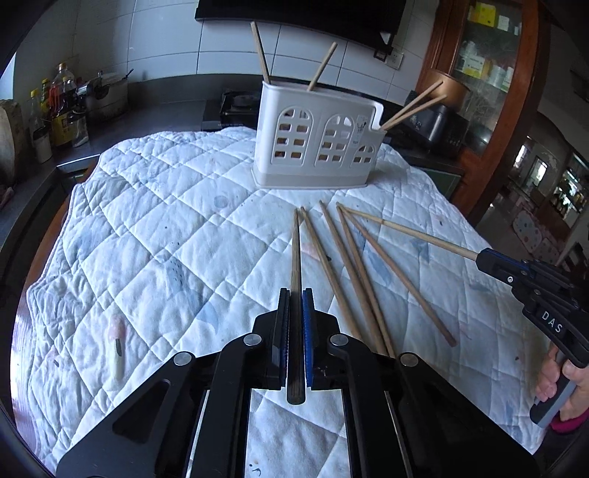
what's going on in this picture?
a black gripper points at wooden sticks lying on a quilted table cover in a kitchen, with a white plastic holder behind them and another gripper held by a hand on the right.
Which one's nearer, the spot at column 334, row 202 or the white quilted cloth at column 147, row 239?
white quilted cloth at column 147, row 239
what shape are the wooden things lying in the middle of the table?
they're long, thin and straight, like chopsticks.
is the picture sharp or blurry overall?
it's mostly sharp, with the objects on the table easy to make out.
